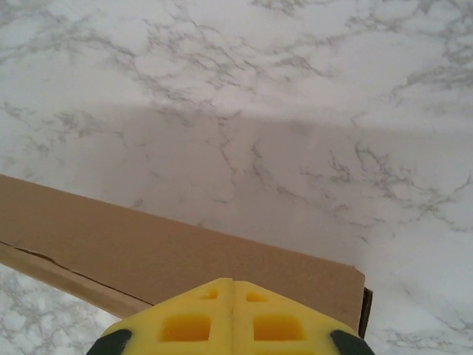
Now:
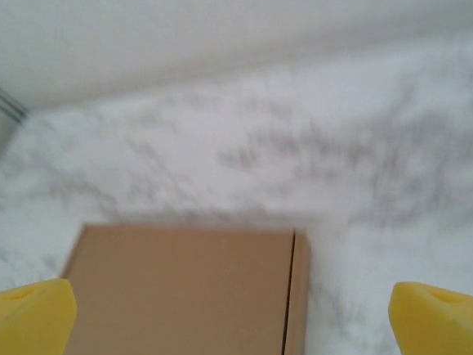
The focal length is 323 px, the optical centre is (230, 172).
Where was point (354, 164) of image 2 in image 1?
[425, 13]
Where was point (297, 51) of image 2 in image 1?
out of view
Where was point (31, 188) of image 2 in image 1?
[30, 39]
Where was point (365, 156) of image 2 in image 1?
[442, 3]
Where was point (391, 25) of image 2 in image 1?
out of view
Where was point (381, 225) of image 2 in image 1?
[448, 86]
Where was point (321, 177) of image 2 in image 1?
[382, 28]
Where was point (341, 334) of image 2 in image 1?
[387, 195]
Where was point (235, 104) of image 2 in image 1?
out of view
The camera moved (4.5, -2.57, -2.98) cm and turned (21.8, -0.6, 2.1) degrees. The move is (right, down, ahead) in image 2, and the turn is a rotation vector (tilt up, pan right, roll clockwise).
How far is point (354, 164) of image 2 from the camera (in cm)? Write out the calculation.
Same point in image 1: (425, 13)
Lens distortion: small
With the camera's turn undone = (425, 13) rotated by (-21.8, 0.6, -2.1) degrees = (406, 140)
Disparity in x = 406 − 354 = 52 px
Pixels from centre = 406 − 230 = 176 px
Depth = (focal length × move right − pixels from centre × move ahead) / disparity = (323 × 4.5 − 176 × (-2.98)) / 52 = (1453.5 − (-524.48)) / 52 = 1977.98 / 52 = 38.0 cm
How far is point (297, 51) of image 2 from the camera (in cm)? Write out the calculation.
Same point in image 1: out of view, so can't triangulate
Depth ≈ 51.4 cm
